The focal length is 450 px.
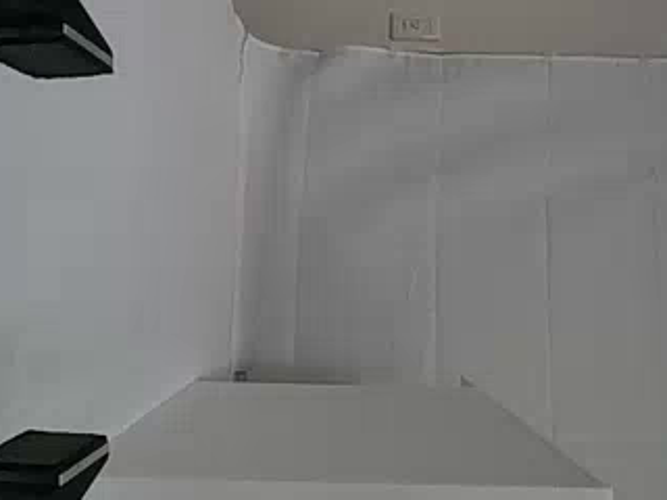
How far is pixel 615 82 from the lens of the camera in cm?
93.8

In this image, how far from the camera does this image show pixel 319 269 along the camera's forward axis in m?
0.908

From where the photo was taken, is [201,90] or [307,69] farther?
[307,69]

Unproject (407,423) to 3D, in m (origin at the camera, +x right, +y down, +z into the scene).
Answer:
(0.076, 0.179, 0.459)

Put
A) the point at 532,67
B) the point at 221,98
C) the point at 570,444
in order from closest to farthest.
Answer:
the point at 221,98 → the point at 570,444 → the point at 532,67

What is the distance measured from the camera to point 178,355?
22.73 inches

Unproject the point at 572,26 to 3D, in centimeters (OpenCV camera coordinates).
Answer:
(57.6, -54.0, 107.8)

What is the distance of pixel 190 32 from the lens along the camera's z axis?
638 mm

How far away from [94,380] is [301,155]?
64.3 centimetres

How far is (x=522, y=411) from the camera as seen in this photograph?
88.0 cm

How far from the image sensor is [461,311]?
900 mm

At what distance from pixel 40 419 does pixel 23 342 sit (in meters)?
0.059

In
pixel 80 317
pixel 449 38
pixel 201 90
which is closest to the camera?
pixel 80 317

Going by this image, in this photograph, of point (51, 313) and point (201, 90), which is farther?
point (201, 90)

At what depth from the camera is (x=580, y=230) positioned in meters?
0.912

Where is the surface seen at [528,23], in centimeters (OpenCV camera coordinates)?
(47.2, -54.7, 108.3)

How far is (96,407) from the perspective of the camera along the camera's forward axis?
38.0cm

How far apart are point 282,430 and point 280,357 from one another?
46.4 centimetres

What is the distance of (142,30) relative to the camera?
1.577 ft

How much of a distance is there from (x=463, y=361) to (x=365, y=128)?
51.4cm

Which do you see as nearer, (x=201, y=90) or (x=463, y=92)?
(x=201, y=90)

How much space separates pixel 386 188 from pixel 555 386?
1.699ft

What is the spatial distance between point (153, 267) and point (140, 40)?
24.3 centimetres
